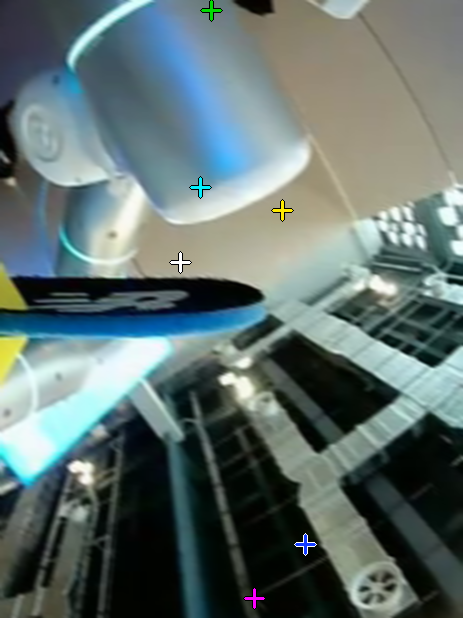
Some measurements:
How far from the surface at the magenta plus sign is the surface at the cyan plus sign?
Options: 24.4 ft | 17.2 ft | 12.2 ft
17.2 ft
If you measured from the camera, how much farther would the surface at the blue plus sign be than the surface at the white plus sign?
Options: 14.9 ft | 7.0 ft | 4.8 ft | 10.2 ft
7.0 ft
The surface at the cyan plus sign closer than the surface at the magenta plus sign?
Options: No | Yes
Yes
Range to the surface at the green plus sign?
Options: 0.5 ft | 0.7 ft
0.5 ft
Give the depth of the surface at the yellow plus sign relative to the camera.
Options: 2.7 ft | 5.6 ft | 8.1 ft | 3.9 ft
8.1 ft
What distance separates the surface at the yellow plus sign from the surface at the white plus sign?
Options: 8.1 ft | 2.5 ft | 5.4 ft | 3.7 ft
2.5 ft
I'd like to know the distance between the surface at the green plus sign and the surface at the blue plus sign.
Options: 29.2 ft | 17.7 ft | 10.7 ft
17.7 ft
